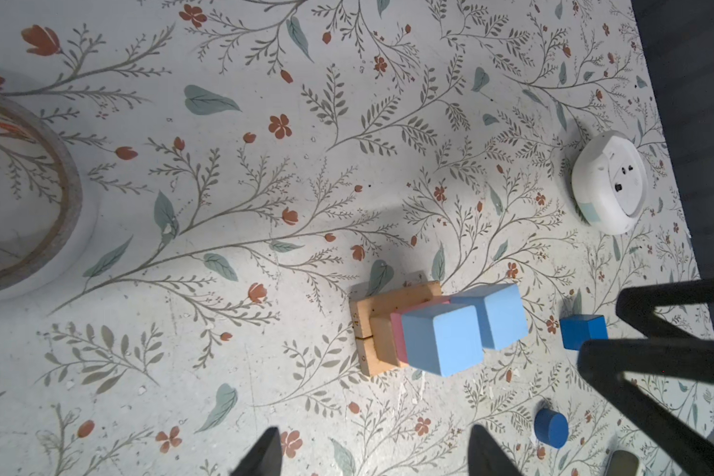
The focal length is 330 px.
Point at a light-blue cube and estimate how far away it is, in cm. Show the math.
Pixel: (439, 328)
Opposite edges: (406, 346), (479, 334)
Span in the image = √((479 − 406)² + (346 − 334)²) = 74 px
Actual span ≈ 4.0 cm
Distance = focal length × actual span ÷ span in the image = 330 × 4.0 ÷ 74 = 17.8 cm
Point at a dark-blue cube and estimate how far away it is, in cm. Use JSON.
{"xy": [580, 328], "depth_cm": 32.8}
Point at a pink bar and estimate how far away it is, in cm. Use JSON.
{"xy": [394, 322], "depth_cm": 19.9}
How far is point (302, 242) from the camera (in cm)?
22.9
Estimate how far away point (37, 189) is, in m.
0.167
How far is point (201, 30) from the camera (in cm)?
21.3
